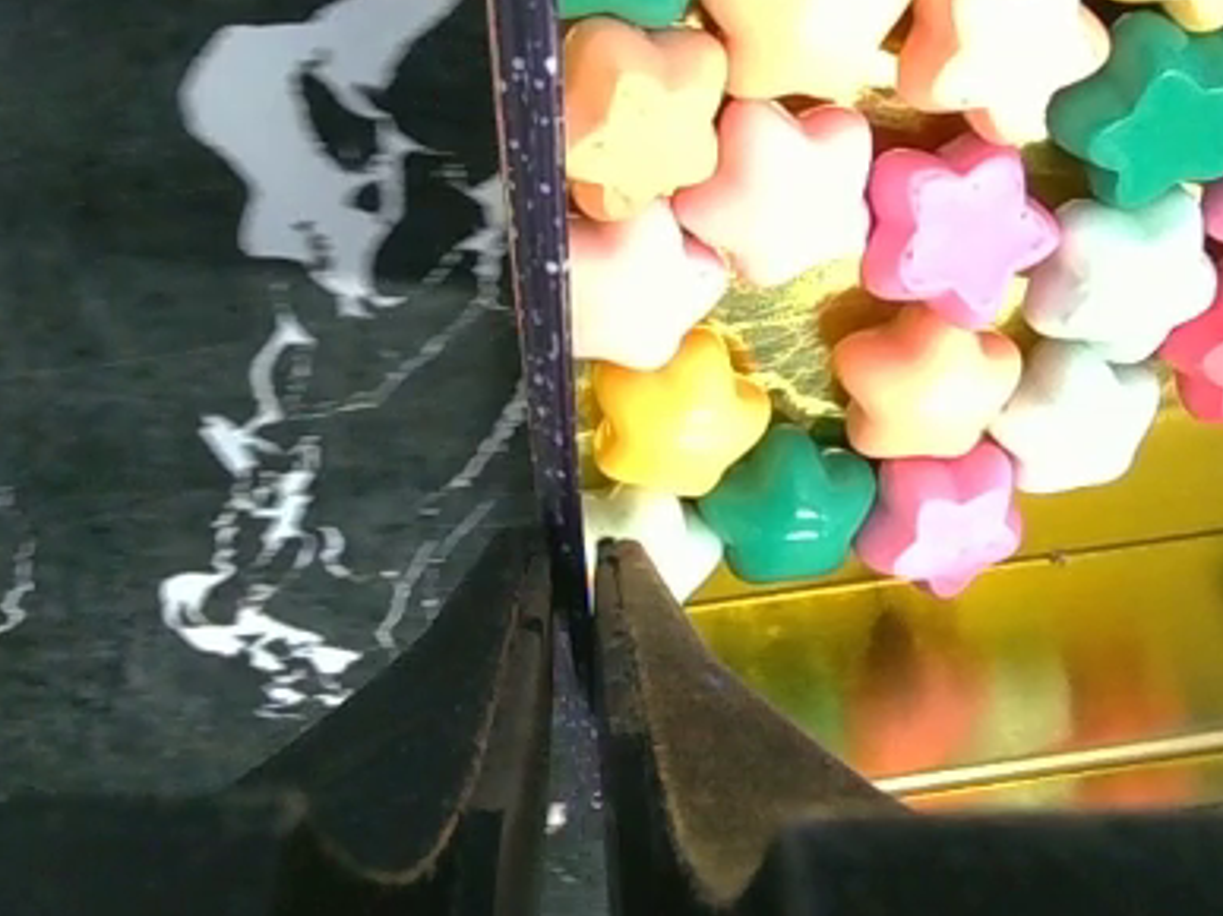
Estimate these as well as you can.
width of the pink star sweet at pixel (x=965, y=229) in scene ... 22 mm.
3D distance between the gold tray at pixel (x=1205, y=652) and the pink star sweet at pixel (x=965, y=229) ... 83 mm.
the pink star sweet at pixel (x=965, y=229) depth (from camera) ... 158 mm.
